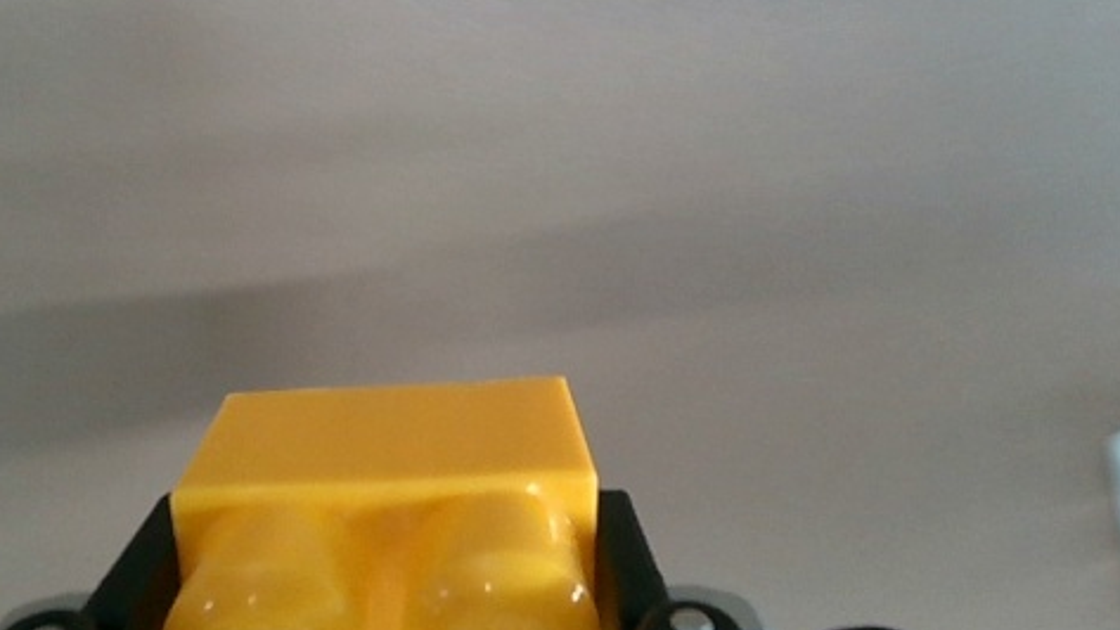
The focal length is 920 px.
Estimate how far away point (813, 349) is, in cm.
30.6
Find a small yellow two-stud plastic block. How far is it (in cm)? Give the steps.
Position in the image: (377, 526)
Edges: (179, 566), (594, 552)
Size in the image = √((594 - 179)² + (566 - 552)²) = 415 px
True size ≈ 6.1 cm
Distance from the camera = focal length · true size / size in the image = 920 · 6.1 / 415 = 13.5 cm
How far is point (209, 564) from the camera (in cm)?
12.3
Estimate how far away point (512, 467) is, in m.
0.137
